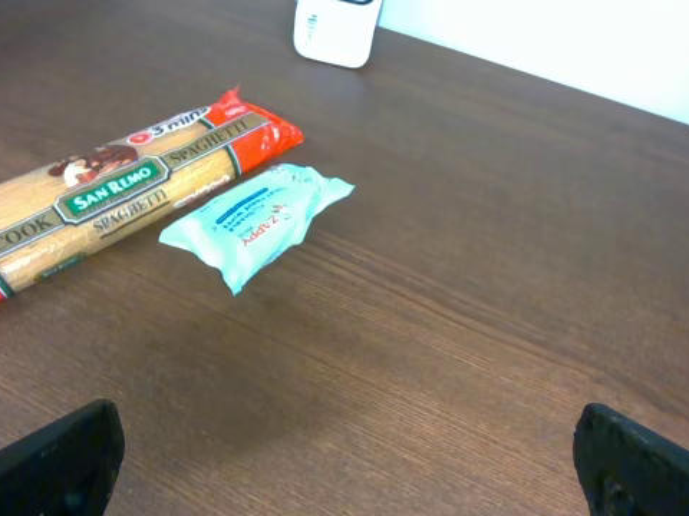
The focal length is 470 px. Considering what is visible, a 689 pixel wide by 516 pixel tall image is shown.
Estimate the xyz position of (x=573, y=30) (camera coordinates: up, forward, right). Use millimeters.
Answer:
(275, 556, 277)

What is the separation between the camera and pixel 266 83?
508 mm

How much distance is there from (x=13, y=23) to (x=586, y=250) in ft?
2.144

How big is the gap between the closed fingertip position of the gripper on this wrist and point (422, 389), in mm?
216

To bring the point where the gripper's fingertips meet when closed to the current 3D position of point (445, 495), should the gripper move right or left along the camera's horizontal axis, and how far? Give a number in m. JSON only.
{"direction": "right", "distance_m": 0.056}

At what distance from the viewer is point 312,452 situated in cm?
26.5

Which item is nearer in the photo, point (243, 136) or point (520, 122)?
point (243, 136)

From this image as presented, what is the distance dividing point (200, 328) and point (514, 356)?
0.705ft

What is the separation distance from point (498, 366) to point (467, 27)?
0.473 metres

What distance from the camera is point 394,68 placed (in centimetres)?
56.7

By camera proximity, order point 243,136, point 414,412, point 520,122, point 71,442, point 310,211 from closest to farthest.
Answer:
point 71,442
point 414,412
point 310,211
point 243,136
point 520,122

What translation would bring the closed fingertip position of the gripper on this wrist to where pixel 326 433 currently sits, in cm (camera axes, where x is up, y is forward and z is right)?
(-6.9, 17.8, -1.1)

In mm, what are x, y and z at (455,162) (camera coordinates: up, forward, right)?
(94, 459, 110)

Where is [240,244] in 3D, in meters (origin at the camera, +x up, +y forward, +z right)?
(0.009, 0.314, -0.070)

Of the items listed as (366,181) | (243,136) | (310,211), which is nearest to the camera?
(310,211)

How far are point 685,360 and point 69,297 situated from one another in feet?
1.437

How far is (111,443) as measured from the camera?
0.302ft

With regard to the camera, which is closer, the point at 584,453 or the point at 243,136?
the point at 584,453

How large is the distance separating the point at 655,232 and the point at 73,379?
48.5 centimetres

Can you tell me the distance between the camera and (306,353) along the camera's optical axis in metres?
0.305

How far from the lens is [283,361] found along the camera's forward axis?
0.299 meters

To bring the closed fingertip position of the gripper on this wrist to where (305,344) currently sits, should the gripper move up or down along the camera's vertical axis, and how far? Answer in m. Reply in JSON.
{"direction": "down", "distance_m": 0.023}

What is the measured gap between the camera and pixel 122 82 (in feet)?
1.568

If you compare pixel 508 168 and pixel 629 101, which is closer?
pixel 508 168

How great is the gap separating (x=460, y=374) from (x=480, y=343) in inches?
1.23

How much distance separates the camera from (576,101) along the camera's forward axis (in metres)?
0.571

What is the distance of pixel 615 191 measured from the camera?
462 millimetres
